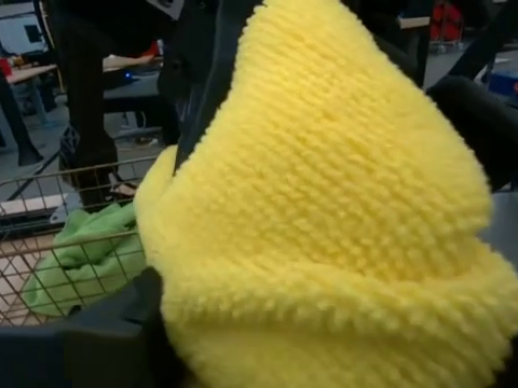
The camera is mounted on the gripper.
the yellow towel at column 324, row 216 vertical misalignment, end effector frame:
31 millimeters up
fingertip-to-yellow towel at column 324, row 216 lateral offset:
5 millimeters right
